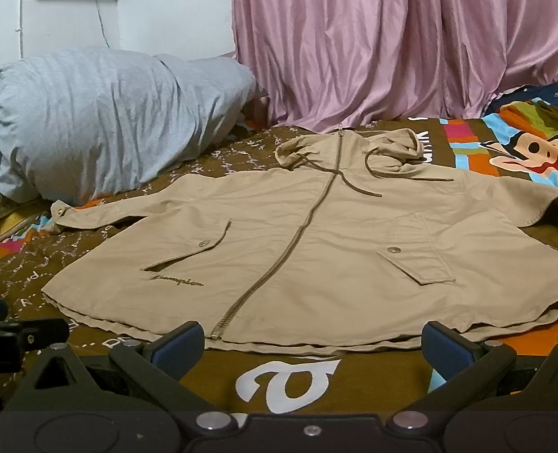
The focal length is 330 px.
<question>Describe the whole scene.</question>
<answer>A beige hooded jacket with a long front zipper lies spread out on a bed with a colourful, mostly brown patterned cover. A bulky grey fabric-covered object sits at the left, and a pinkish-purple curtain hangs behind the bed. The dark gripper with two blue-grey pads is visible along the bottom of the view.</answer>
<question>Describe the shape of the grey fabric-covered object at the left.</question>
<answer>Rounded and roughly cylindrical, like a bolster.</answer>
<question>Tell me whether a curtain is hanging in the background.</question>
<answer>Yes, a curtain hangs in the background.</answer>
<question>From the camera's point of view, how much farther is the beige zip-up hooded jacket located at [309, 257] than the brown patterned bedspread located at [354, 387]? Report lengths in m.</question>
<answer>0.204 m.</answer>
